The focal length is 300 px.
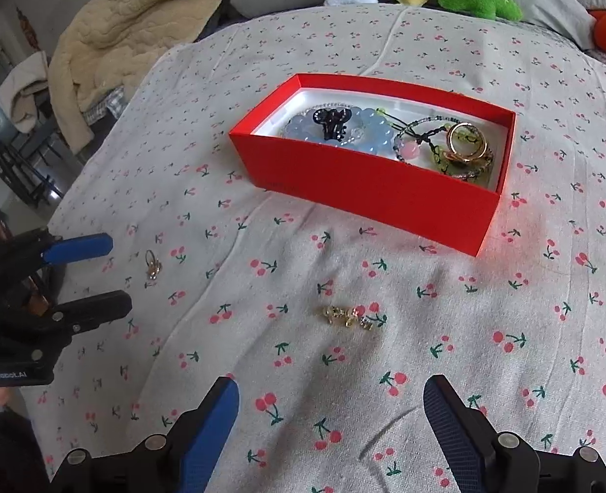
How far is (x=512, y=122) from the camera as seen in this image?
14.8 cm

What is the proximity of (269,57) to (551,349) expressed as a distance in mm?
485

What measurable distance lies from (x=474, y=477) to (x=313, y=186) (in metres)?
0.184

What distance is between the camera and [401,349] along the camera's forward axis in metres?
0.143

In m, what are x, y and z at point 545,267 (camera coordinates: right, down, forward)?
(0.146, 0.006, 0.141)

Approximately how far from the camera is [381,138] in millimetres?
183

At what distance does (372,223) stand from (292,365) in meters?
0.102

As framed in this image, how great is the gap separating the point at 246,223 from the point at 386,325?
12.3cm

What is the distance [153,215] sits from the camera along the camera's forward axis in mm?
259

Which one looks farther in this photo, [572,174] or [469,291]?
[572,174]

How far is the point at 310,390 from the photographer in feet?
0.465

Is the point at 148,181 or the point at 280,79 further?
the point at 280,79

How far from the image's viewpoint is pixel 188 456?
62mm

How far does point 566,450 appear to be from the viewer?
0.265 ft

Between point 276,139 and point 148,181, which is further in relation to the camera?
point 148,181

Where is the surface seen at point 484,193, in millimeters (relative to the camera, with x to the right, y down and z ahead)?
(85, -29, 125)

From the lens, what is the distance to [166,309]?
195 millimetres
